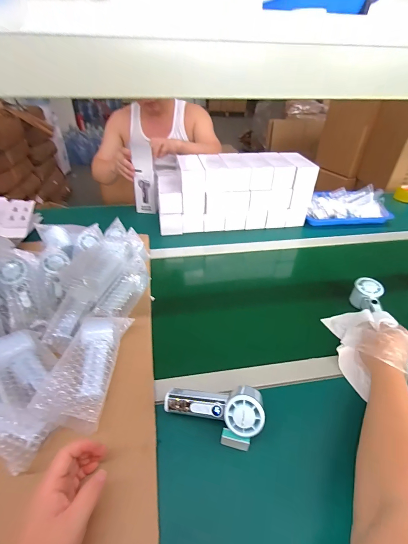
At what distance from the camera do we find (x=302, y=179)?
0.86m

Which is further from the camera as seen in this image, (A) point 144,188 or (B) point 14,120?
(B) point 14,120

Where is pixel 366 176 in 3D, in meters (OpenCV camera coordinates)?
(1.114, -0.652, 1.881)

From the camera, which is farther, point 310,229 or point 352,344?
point 310,229

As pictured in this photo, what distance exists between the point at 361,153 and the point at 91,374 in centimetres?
212.7

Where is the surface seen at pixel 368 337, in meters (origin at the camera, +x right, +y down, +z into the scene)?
(0.315, 0.125, 0.524)

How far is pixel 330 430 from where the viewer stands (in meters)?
0.42

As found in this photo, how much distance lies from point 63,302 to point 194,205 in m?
0.48

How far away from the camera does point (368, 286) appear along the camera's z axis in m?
0.62

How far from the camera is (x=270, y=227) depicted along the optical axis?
3.102 ft

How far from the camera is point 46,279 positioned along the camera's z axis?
23.07 inches

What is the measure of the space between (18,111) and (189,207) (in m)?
1.95

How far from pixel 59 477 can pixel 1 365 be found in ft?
0.75

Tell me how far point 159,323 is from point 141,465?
0.904 ft

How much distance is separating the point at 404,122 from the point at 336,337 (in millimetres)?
1754

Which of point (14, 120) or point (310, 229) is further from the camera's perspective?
point (14, 120)

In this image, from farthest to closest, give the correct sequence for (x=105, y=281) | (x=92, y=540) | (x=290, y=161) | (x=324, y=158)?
(x=324, y=158), (x=290, y=161), (x=105, y=281), (x=92, y=540)

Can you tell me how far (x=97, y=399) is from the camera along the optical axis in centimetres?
42.1

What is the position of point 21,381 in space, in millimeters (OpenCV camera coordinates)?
(-284, 171, 427)

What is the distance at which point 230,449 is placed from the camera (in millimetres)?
409

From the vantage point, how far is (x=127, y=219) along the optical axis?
3.338ft

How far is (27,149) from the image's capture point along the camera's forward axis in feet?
6.32

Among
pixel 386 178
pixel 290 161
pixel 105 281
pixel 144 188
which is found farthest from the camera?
pixel 386 178
